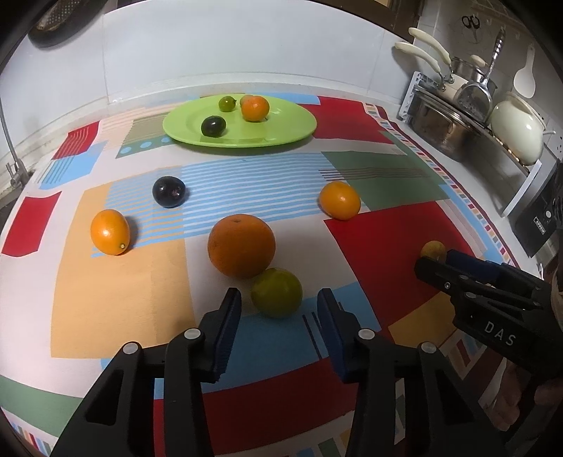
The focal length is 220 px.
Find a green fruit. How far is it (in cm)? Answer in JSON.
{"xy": [276, 294], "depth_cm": 11.0}
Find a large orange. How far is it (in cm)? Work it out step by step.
Location: (241, 245)
Opposite edges: (207, 246), (275, 246)
Span in pixels = 275 - 207 = 68 px
Physical span ~ 3.9 cm
Distance = focal length * physical span / span in pixels = 220 * 3.9 / 68 = 12.6 cm
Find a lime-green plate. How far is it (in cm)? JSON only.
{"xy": [288, 122], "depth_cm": 28.2}
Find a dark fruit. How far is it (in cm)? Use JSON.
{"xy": [169, 189], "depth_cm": 15.2}
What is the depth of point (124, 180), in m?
0.182
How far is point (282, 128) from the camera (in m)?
0.272
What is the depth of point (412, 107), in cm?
42.8
